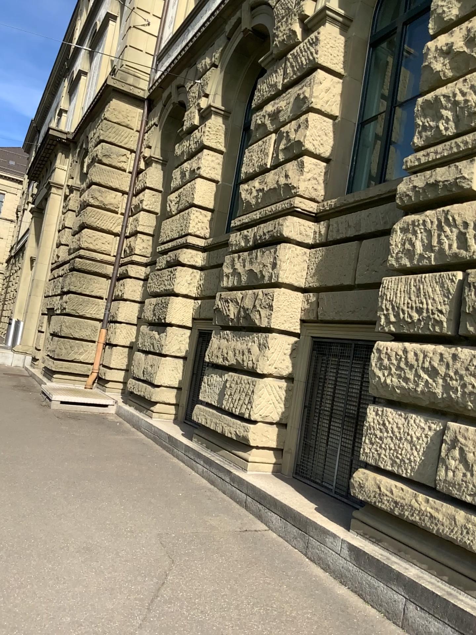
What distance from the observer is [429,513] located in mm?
3395

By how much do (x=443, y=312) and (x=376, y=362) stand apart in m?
0.68

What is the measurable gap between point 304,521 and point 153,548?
4.26 ft

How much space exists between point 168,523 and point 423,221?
10.2 feet

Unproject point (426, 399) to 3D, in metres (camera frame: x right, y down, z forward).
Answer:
(1.31, 0.61, 3.65)

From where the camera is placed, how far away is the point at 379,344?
406 cm

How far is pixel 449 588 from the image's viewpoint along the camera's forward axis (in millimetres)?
3162

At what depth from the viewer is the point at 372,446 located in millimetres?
4004

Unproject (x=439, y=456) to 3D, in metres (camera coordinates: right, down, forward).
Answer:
(1.32, 0.95, 3.45)

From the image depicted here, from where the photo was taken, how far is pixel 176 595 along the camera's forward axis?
10.6ft

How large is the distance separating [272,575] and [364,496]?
87 centimetres

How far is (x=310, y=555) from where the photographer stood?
13.2 ft

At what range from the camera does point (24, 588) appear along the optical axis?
10.1ft

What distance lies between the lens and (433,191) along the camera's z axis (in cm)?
400

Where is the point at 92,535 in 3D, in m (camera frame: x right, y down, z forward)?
(-1.07, 1.65, 3.88)

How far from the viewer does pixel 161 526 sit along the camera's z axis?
422 cm
